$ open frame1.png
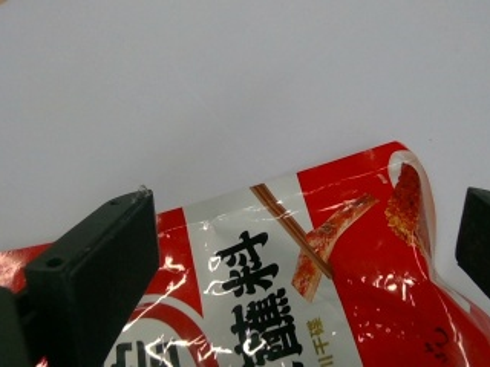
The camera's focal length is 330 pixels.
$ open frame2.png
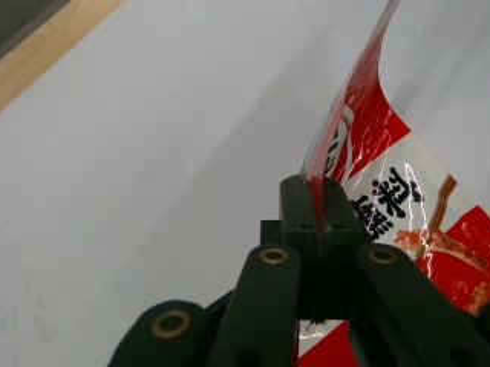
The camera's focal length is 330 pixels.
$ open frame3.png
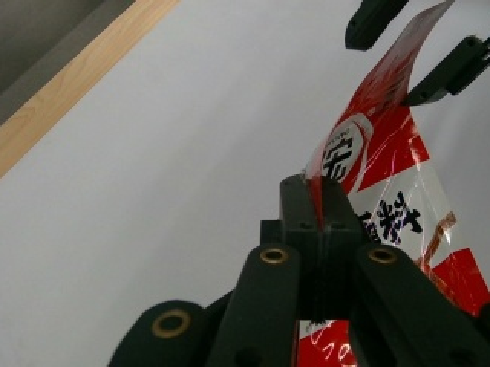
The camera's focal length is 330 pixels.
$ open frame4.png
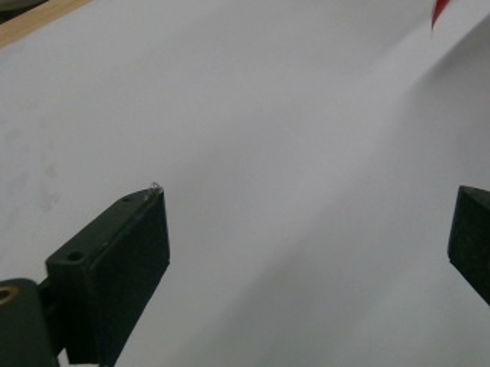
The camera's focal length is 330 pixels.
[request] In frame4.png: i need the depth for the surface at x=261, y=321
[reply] ~5.7 inches
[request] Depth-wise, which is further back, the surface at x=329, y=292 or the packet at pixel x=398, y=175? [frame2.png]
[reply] the packet at pixel x=398, y=175
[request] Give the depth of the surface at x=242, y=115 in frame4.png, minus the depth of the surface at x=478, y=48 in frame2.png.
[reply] -1.4 inches
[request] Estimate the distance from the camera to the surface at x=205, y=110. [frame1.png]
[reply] ~8.1 inches
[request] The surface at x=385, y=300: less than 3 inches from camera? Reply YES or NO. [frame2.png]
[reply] YES
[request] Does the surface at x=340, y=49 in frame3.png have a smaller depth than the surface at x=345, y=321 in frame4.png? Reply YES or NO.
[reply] NO
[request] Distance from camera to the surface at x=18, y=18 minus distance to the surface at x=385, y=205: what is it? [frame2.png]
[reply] ~46.0 inches
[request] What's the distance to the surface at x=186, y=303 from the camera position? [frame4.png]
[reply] ~6.2 inches
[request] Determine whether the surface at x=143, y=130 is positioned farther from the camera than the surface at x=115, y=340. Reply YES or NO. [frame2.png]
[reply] YES
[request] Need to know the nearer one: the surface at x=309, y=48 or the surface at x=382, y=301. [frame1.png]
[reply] the surface at x=382, y=301
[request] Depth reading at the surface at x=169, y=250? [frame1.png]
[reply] ~6.3 inches
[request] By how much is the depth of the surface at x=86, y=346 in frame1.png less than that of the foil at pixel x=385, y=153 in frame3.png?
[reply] 4.7 inches
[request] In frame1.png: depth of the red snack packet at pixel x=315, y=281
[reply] ~5.2 inches
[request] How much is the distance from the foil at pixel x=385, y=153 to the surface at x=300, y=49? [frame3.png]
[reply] ~7.4 inches
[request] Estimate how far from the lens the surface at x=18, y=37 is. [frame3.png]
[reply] ~59.9 inches
